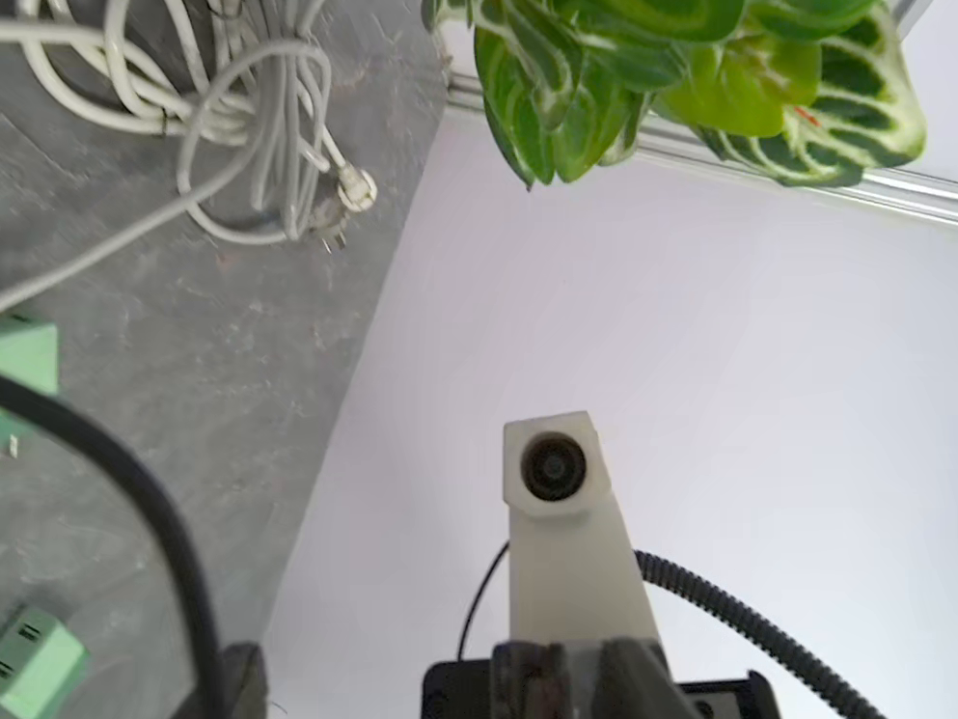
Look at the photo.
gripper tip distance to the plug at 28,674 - 33 cm
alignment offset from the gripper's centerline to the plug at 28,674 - left: 20 cm and down: 21 cm
